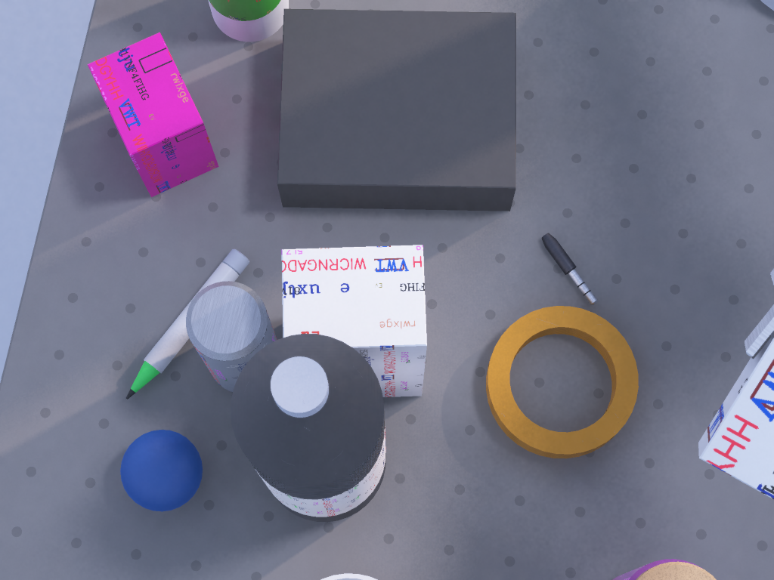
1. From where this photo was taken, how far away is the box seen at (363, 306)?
95.7 centimeters
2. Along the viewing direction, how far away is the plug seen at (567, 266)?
114.2 centimeters
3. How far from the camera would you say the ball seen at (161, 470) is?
106.2 centimeters
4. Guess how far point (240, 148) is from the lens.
117.5 centimeters
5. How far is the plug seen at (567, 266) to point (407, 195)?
12.9 centimeters
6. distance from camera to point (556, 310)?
112.0 centimeters
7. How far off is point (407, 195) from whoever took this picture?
112.7 centimeters
